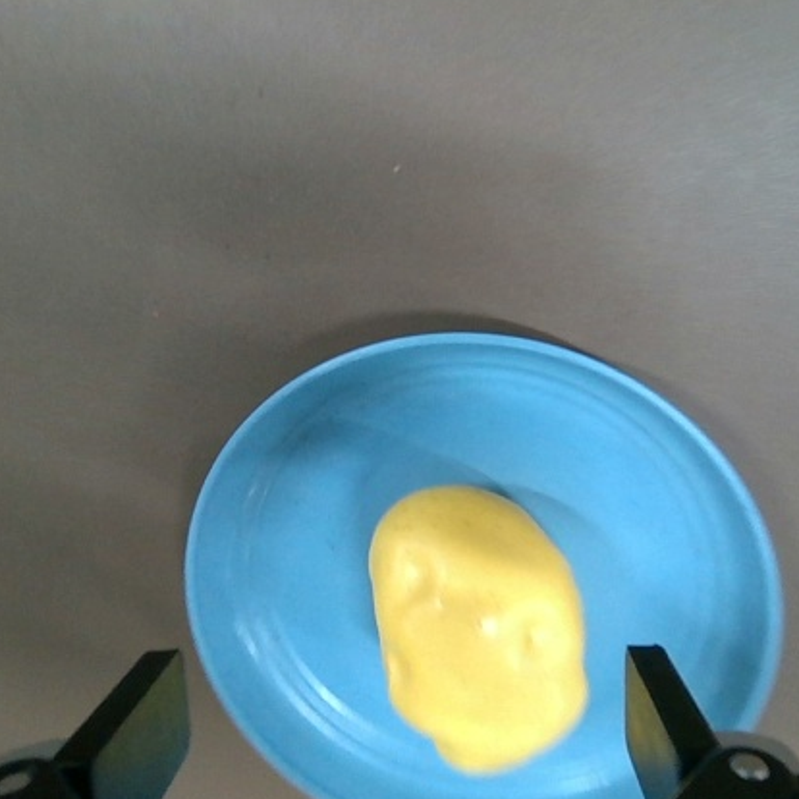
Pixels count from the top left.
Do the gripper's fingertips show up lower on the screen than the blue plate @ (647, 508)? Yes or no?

yes

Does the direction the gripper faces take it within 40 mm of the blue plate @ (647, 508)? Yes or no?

no

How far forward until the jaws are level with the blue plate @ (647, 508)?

8.3 cm

